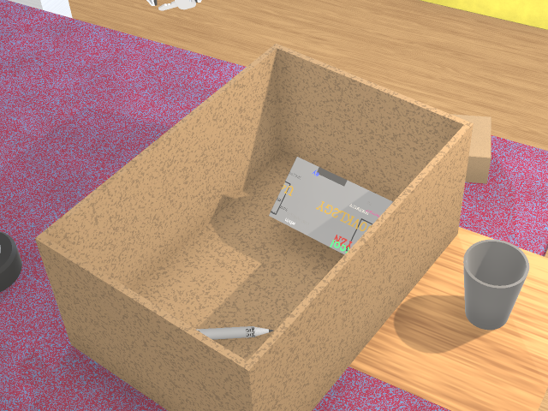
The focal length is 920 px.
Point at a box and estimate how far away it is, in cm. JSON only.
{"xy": [326, 206], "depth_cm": 101.7}
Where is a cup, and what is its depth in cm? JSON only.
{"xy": [492, 271], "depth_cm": 98.5}
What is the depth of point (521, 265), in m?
0.949
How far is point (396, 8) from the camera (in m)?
2.969
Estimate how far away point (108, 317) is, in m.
0.876
